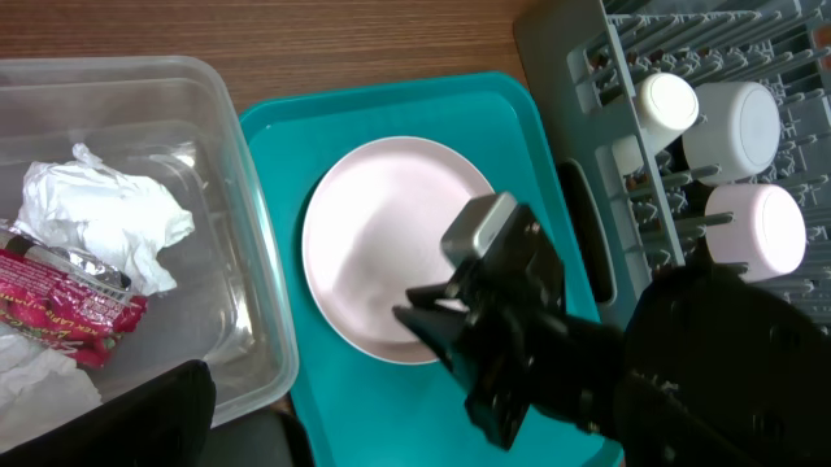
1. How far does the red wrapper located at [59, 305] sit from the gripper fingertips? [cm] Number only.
24
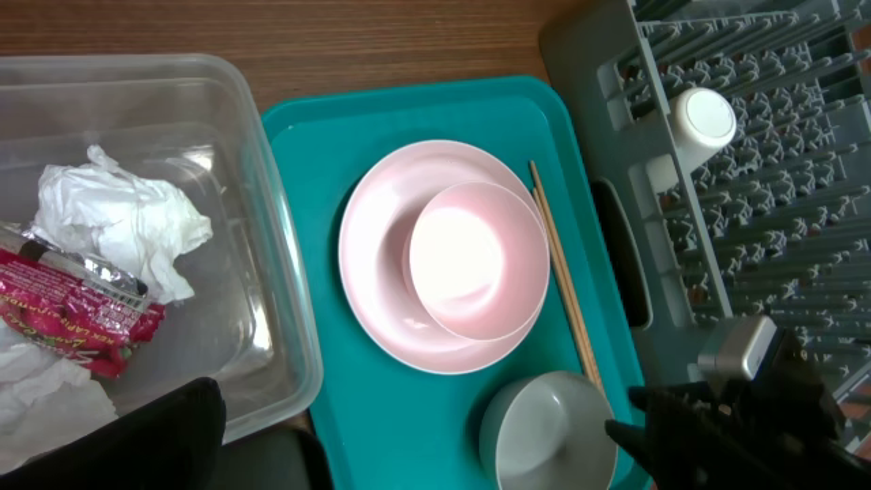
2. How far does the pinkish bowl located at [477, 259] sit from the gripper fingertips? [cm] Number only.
28
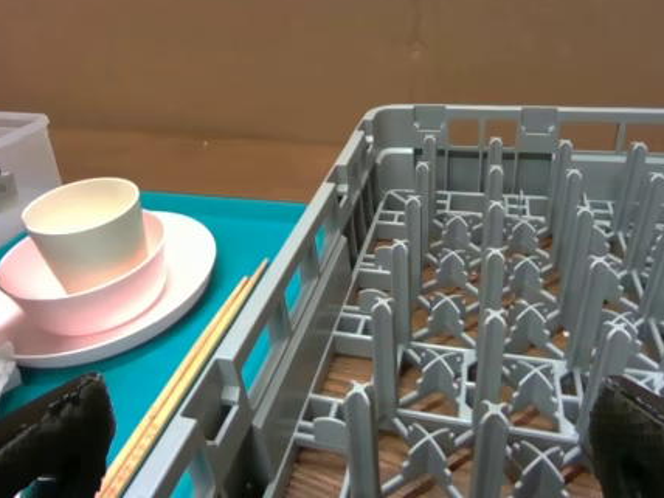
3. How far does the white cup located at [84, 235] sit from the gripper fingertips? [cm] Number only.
28
